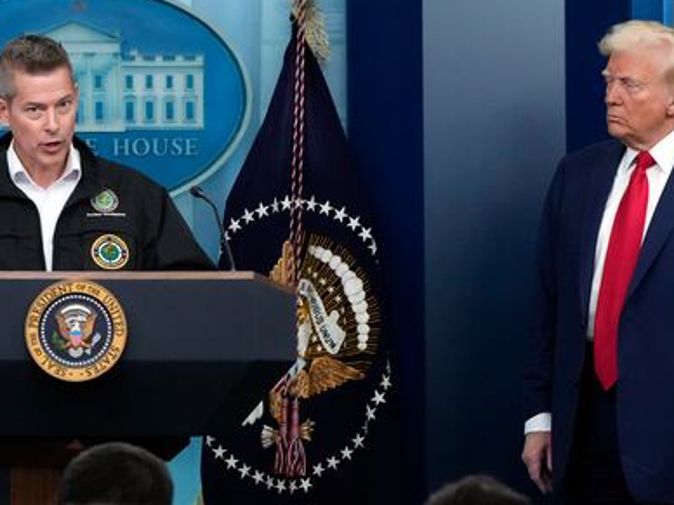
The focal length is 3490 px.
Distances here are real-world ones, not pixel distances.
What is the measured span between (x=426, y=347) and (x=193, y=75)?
1.21m

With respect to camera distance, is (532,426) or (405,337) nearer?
(532,426)

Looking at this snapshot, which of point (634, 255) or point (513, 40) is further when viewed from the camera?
point (513, 40)

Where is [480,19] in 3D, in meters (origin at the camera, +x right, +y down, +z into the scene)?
(0.38, -0.62, 9.24)

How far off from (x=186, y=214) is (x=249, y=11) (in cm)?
61

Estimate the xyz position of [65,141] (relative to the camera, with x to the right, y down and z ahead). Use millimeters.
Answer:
(-555, -227, 7116)

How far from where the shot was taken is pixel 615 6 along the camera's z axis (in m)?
9.40

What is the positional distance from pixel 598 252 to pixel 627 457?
1.70 ft

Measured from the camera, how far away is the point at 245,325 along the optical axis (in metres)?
6.02

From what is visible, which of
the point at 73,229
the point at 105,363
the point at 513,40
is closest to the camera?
the point at 105,363

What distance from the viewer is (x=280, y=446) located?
9.27m

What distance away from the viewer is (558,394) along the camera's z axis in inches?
306

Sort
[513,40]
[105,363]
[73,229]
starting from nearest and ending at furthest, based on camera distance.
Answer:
[105,363] < [73,229] < [513,40]

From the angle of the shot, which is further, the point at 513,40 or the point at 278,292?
the point at 513,40

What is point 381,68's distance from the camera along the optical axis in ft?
31.6

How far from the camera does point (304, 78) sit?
9.66 meters

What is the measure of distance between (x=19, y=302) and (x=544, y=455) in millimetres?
2271

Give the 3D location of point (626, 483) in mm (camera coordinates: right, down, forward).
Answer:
(620, 495, 7488)

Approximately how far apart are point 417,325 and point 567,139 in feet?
2.12

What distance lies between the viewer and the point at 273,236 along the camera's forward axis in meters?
9.59

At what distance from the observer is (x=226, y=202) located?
9.69 metres

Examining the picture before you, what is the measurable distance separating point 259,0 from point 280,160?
0.62 m

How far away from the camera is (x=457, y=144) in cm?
923
